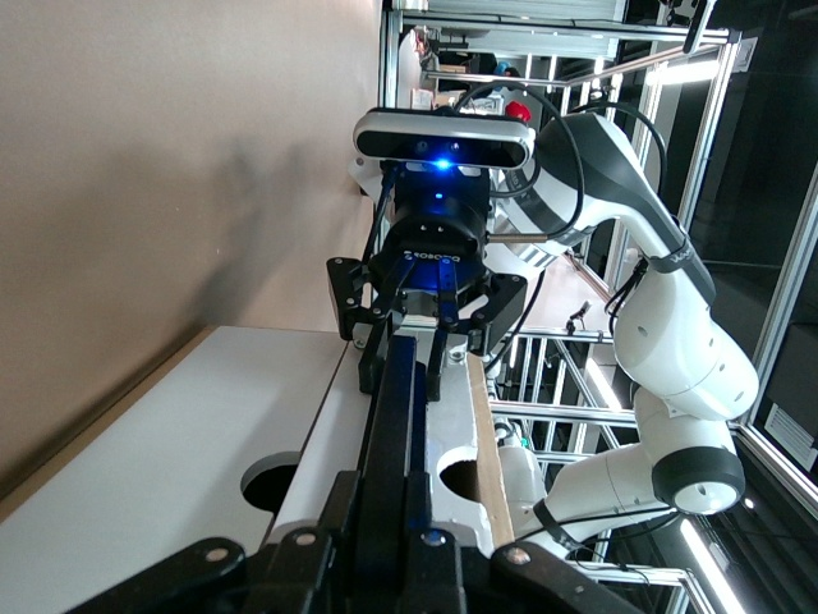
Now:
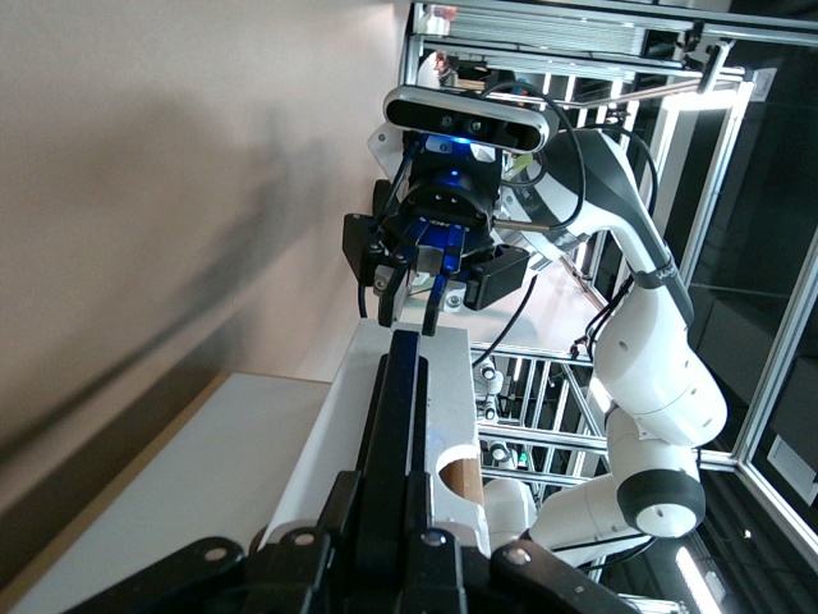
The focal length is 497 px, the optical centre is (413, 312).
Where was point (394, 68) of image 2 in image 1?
[374, 40]
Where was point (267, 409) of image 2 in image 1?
[257, 357]
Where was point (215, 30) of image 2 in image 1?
out of view
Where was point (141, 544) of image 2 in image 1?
[119, 484]
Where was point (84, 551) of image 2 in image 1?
[56, 494]
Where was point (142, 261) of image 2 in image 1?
[108, 185]
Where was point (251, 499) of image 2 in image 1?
[241, 438]
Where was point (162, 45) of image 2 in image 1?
out of view
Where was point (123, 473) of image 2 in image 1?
[100, 421]
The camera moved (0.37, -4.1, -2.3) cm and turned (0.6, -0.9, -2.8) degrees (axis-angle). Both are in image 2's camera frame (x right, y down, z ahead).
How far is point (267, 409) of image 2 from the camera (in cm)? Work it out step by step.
Match in image 1: (257, 357)
Lens distortion: small
With the camera's turn undone = (257, 357) rotated by (-0.6, 0.9, 2.8) degrees = (263, 355)
Disparity in y = 355 - 409 = -54 px
Pixels from centre = 355 - 312 = 43 px
Depth = (focal length * move down - pixels from centre * move ahead) / disparity = (497 * (-4.1) - 43 * (-2.3)) / (-54) = (-2037.7 - (-98.9)) / (-54) = -1938.8 / (-54) = 35.9 cm
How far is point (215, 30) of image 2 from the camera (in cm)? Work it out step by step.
Match in image 1: out of view, so can't triangulate
Depth ~ 32.1 cm
